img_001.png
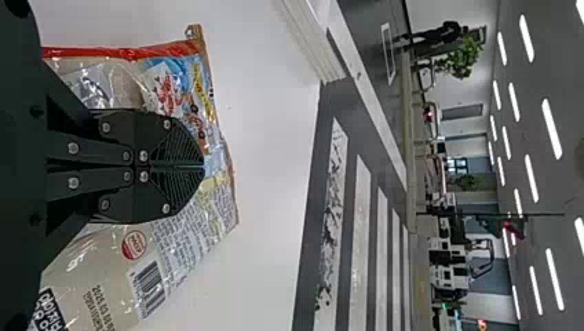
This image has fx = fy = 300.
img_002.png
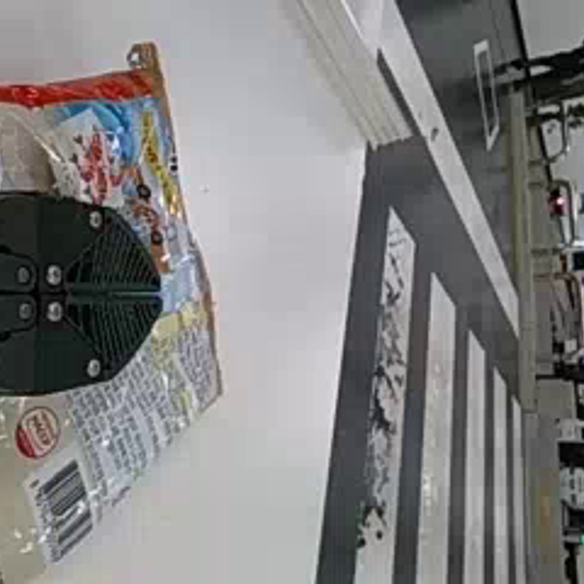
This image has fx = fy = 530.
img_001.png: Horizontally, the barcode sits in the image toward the left.
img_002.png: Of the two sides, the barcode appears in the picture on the left.
